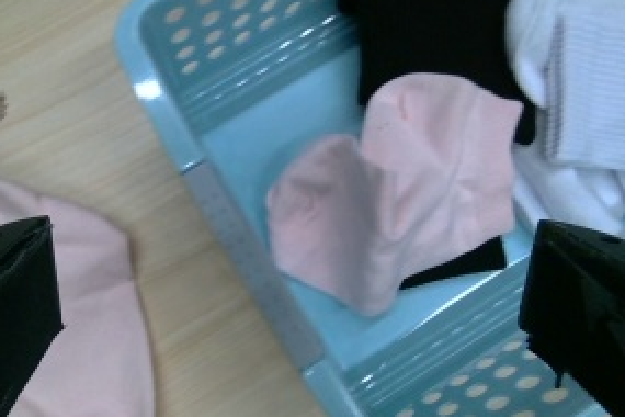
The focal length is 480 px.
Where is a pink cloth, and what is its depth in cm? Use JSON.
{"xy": [387, 203], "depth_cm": 18.9}
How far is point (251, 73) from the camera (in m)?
0.26
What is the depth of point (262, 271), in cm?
16.4
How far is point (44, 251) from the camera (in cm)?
8.5
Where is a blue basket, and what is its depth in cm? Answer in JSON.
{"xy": [428, 380], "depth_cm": 23.2}
